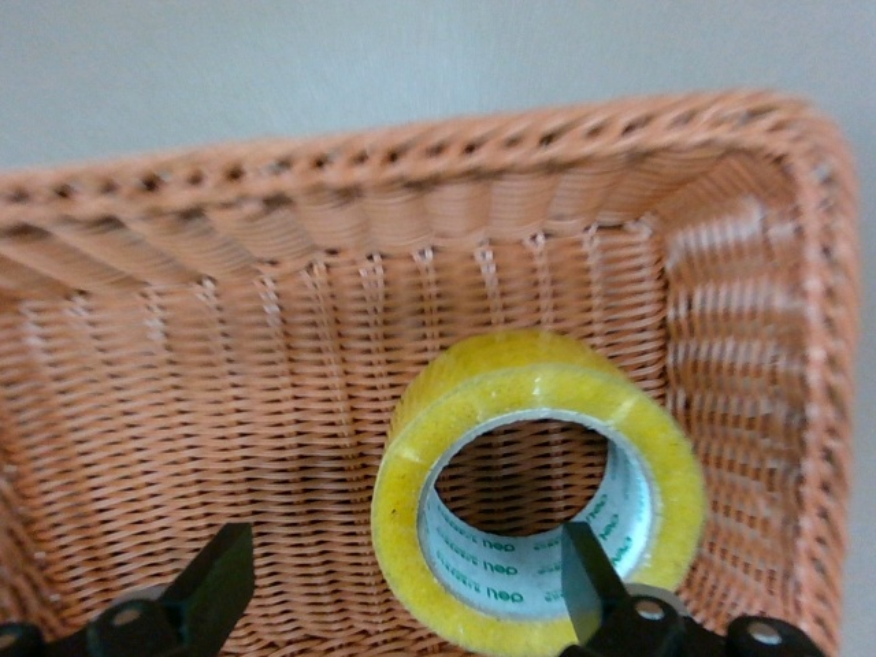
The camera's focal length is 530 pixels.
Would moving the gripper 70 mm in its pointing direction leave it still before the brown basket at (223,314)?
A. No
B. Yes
A
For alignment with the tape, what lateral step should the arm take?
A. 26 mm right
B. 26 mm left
A
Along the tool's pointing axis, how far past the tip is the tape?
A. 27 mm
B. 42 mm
A
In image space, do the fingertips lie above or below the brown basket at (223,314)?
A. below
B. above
A
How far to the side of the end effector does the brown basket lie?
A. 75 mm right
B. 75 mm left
B
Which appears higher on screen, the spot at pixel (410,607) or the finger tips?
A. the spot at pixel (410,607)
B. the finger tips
B
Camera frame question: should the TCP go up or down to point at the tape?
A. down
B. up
A
